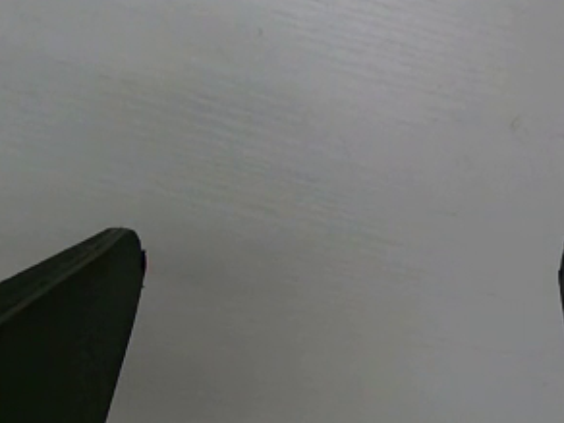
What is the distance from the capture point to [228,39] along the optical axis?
314 millimetres

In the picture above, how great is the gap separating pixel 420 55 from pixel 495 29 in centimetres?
3.6

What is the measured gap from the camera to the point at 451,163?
1.101 ft

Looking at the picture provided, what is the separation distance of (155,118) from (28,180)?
0.186ft

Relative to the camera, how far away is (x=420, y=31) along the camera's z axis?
0.32 meters

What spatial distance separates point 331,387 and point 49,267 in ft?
0.82

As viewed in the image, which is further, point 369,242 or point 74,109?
point 369,242

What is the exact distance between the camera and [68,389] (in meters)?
0.12

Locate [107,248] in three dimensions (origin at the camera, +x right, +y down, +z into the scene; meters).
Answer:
(-0.031, 0.006, 0.141)

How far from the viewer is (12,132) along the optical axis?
0.32 meters

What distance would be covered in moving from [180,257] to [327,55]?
0.11 m

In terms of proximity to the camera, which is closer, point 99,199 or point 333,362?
point 99,199

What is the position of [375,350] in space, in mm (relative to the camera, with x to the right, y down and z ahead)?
(44, 65, 356)

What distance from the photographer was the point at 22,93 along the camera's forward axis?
312 millimetres

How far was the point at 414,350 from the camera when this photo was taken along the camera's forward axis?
0.36 meters

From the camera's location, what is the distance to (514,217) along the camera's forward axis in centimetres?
34.5

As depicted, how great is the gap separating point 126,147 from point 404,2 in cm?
13.1

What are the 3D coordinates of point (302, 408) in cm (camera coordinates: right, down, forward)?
(1.0, 9.1, 36.0)

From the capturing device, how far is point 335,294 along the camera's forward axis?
347mm

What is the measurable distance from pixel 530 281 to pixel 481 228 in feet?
0.12

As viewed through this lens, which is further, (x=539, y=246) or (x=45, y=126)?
(x=539, y=246)
